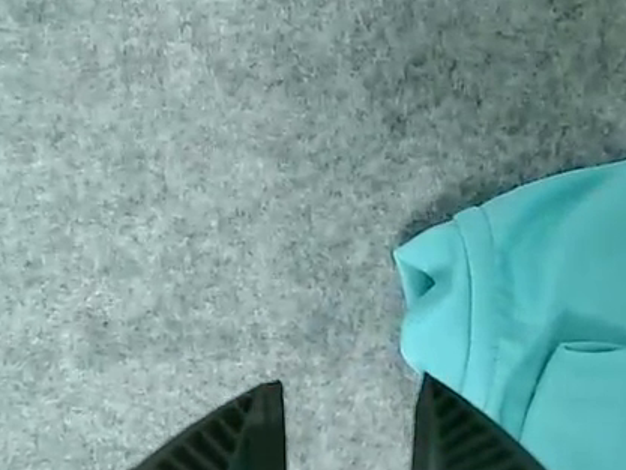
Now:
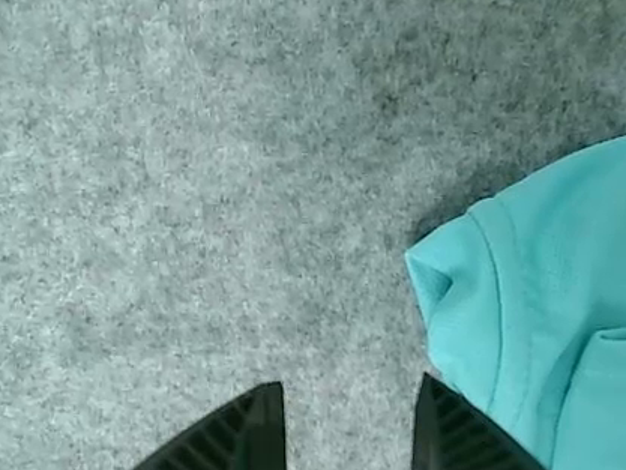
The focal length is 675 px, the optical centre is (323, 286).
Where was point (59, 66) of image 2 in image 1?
[86, 83]
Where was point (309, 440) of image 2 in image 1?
[314, 445]
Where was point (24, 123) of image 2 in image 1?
[51, 136]
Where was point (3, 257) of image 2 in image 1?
[27, 262]
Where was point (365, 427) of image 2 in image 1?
[368, 433]
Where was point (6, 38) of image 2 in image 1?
[37, 56]
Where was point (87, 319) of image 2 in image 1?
[105, 323]
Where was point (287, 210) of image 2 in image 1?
[299, 224]
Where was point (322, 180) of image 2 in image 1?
[332, 196]
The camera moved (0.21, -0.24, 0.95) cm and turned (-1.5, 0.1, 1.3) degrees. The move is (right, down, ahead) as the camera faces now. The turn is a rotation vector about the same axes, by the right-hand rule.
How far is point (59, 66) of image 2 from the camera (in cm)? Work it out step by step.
Same point in image 1: (86, 83)
Lens distortion: small
With the camera's turn undone = (86, 83) rotated by (1.5, -0.1, -1.3) degrees = (78, 69)
Disparity in x = 78 − 59 = 19 px
Pixels from centre = 78 − 323 = -245 px
Depth = (focal length × move right − pixels from centre × move ahead) / disparity = (675 × 0.21 − (-245) × 0.95) / 19 = (141.75 − (-232.75)) / 19 = 374.5 / 19 = 19.7 cm
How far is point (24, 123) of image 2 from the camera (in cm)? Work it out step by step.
Same point in image 1: (51, 136)
Lens distortion: small
With the camera's turn undone = (51, 136) rotated by (1.5, -0.1, -1.3) degrees = (44, 124)
Disparity in x = 44 − 24 = 20 px
Pixels from centre = 44 − 323 = -279 px
Depth = (focal length × move right − pixels from centre × move ahead) / disparity = (675 × 0.21 − (-279) × 0.95) / 20 = (141.75 − (-265.05)) / 20 = 406.8 / 20 = 20.3 cm
